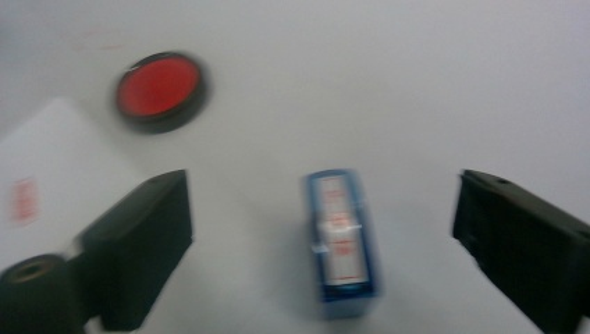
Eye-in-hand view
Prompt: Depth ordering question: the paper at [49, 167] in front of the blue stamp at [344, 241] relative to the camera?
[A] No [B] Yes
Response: [A] No

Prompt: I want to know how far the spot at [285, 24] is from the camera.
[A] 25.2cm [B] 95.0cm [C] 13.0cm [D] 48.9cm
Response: [A] 25.2cm

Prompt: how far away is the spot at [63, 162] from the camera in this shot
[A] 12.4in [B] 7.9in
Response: [B] 7.9in

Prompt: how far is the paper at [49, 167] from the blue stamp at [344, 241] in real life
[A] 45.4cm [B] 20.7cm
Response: [B] 20.7cm

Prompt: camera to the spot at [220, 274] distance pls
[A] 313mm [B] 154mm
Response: [B] 154mm

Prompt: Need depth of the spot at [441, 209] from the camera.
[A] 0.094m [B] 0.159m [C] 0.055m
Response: [B] 0.159m

